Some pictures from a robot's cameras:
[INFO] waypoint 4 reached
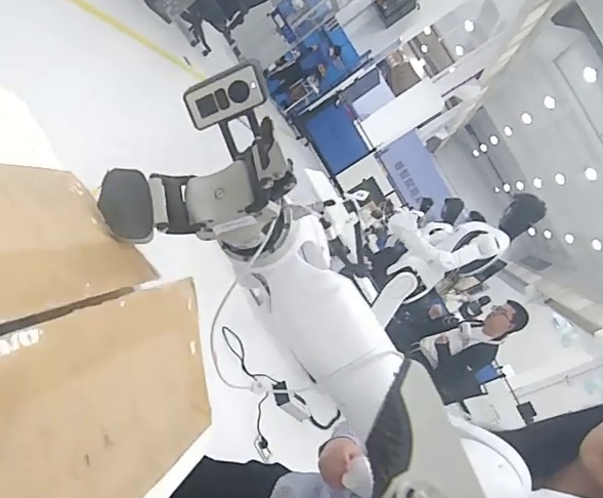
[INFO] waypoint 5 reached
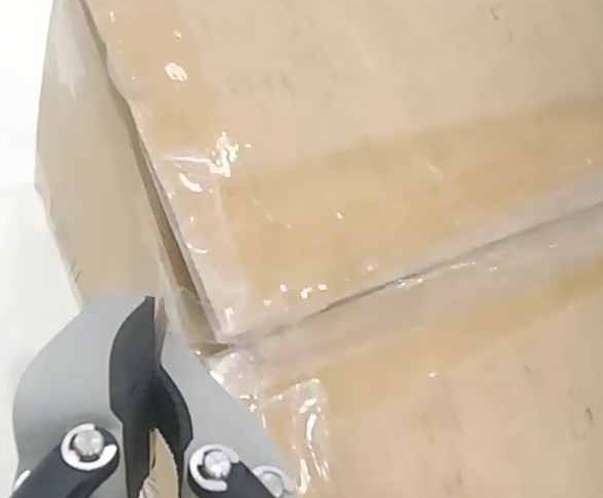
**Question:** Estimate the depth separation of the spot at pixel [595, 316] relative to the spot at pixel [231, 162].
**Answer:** Depth difference is 0.3 ft.

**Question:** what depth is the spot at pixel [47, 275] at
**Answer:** 0.9 ft from the camera.

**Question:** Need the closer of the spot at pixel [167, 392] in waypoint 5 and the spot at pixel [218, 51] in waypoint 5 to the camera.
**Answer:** Should be the spot at pixel [167, 392] in waypoint 5.

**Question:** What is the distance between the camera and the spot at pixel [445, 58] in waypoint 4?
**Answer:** 27.1 ft or so.

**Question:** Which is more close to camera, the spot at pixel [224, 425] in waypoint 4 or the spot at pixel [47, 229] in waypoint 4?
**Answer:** Pretty sure it's the spot at pixel [47, 229] in waypoint 4.

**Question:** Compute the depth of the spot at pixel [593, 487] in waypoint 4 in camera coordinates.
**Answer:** Looks like 2.4 ft.

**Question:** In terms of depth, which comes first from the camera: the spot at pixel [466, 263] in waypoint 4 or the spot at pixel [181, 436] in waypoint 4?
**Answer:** That would be the spot at pixel [181, 436] in waypoint 4.

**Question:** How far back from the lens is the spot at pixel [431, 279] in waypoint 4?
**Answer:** That's 11.0 ft.

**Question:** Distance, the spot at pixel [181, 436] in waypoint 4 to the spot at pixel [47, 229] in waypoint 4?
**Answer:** ~0.6 ft

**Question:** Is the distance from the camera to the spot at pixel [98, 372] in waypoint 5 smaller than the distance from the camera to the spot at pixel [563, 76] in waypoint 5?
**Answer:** Yes

